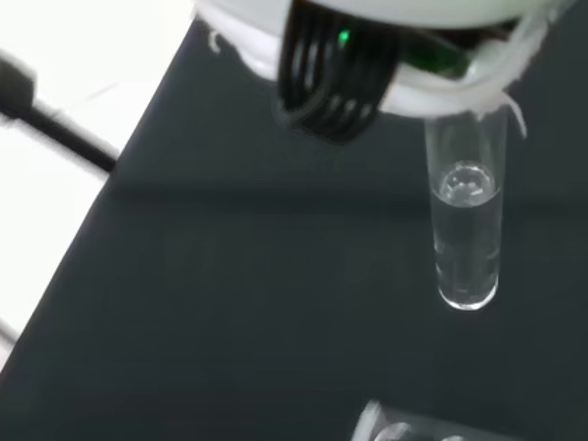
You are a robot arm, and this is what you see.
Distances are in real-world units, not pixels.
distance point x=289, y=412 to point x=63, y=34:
1578 mm
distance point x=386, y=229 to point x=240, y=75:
196 mm
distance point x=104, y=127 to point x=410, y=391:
1318 mm
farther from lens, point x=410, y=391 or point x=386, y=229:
point x=386, y=229
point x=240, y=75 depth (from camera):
637 mm
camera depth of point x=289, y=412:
450 mm
